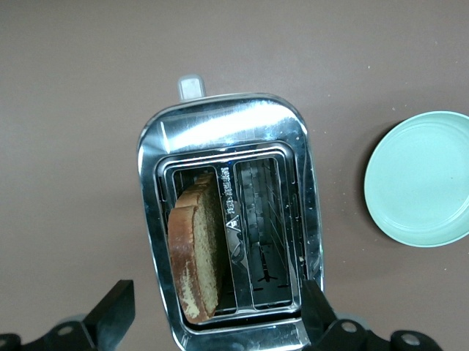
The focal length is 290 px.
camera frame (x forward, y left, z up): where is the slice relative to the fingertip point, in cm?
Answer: (5.7, 2.1, 2.3)
